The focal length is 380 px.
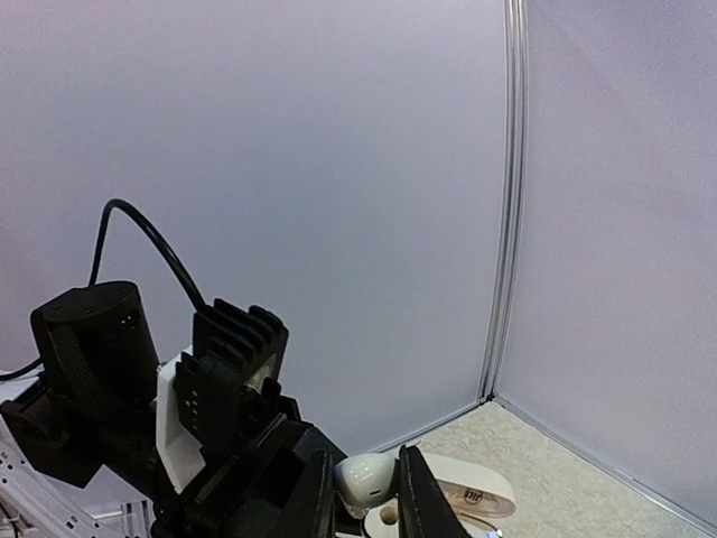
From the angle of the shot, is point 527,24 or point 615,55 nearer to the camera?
point 615,55

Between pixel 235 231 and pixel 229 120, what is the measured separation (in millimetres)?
144

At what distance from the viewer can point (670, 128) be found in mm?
427

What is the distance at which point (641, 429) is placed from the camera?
516 millimetres

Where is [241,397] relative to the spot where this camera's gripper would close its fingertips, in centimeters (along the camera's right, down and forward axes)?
(-3.8, -1.2, 1.7)

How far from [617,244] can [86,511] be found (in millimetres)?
1011

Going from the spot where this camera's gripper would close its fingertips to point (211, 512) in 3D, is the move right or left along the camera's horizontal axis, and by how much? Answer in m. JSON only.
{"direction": "left", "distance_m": 0.060}

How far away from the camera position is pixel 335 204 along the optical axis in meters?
0.545

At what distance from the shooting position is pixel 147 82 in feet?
1.216

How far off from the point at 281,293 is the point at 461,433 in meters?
0.468

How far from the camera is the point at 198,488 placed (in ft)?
0.433

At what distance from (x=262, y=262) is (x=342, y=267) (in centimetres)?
12.5

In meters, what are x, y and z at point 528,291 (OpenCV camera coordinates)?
(0.346, 0.050, 0.735)

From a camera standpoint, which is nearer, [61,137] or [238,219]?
[61,137]

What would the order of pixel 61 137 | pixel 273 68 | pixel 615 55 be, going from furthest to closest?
1. pixel 615 55
2. pixel 273 68
3. pixel 61 137

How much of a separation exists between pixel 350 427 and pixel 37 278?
566mm

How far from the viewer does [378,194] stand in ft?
1.896

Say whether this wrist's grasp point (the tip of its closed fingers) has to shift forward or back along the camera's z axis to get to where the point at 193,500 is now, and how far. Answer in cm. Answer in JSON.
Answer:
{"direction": "forward", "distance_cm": 3.3}

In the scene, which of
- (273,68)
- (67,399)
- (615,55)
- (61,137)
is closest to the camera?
(67,399)

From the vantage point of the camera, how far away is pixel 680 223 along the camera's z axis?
44.2cm

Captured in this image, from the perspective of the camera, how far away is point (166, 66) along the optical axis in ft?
1.235

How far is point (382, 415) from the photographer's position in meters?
0.700

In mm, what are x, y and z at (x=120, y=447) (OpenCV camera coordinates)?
(-132, 99, 166)

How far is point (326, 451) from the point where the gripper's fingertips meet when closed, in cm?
1.2

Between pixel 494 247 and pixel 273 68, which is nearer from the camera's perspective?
pixel 273 68

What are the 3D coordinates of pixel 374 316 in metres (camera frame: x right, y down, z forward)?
(0.024, 0.082, 0.632)

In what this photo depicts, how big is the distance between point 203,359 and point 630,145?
66.7 centimetres
